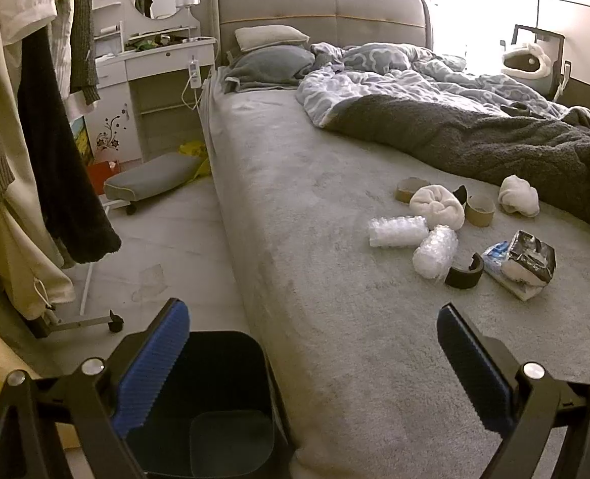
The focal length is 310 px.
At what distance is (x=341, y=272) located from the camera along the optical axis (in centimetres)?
31.1

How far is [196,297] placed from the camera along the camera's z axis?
2.795ft

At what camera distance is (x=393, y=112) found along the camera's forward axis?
0.51 m

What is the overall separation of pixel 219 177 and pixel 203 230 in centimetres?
24.6

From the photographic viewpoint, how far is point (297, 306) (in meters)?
0.30

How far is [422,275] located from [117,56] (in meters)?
1.67

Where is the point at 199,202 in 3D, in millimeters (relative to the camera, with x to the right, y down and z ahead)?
(-404, -151, 1269)

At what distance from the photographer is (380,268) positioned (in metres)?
0.30

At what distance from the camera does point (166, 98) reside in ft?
4.98

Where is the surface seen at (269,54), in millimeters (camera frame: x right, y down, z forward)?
(-120, -791, 1161)

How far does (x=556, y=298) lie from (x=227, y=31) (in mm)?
1766

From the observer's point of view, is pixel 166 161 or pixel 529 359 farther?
pixel 166 161

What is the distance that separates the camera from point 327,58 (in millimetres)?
1197

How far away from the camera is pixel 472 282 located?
265mm

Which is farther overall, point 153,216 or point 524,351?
point 153,216

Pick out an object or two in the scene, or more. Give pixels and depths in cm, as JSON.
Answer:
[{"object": "dark bin", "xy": [213, 417], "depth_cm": 55.0}, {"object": "white dressing table", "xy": [152, 53], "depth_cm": 123.1}, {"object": "grey bed", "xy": [339, 285], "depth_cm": 29.8}, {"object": "crumpled black-and-white wrapper", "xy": [529, 262], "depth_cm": 23.5}]

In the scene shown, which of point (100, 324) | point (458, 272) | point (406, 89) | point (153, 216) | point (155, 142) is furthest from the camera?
point (155, 142)

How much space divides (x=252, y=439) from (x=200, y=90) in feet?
5.07
